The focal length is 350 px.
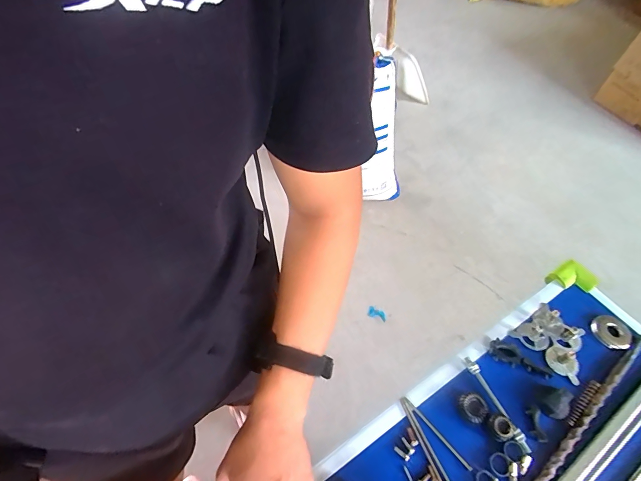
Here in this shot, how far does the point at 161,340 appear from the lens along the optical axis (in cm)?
25.5

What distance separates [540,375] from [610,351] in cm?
12.3

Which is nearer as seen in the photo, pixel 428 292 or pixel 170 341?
pixel 170 341

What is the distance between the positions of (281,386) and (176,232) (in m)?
0.209

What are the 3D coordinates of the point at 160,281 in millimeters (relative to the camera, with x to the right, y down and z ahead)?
(-101, 26, 224)

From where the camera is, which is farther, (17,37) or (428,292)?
(428,292)

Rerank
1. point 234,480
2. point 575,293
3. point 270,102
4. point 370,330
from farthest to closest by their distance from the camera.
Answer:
point 370,330 > point 575,293 > point 234,480 > point 270,102

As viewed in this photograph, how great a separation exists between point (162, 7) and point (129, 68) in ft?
0.087

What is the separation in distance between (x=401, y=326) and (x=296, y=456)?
3.311 ft

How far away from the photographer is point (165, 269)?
0.222 m

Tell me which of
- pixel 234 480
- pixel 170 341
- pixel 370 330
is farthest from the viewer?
pixel 370 330

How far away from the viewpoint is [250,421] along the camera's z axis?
353mm

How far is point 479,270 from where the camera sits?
147.2cm

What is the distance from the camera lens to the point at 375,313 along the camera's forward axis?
4.383 feet

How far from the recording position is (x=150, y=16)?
135 mm

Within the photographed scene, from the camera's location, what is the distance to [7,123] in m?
0.128

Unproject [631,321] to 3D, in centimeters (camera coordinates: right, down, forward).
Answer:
(49.0, 12.7, 54.8)

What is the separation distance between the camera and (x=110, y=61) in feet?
0.443

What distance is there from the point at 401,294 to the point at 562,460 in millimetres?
966

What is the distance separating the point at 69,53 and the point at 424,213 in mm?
1614

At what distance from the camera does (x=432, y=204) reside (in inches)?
65.04

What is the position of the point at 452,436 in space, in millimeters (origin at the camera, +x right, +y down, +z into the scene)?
(170, 253, 455)
